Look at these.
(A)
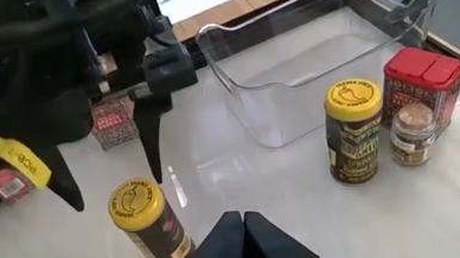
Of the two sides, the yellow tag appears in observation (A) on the left.
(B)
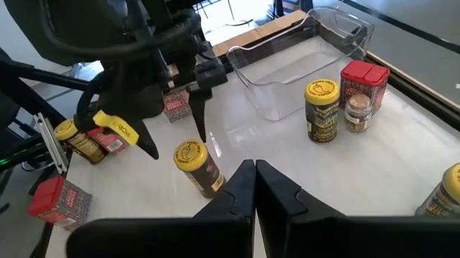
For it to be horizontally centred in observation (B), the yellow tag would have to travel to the right.
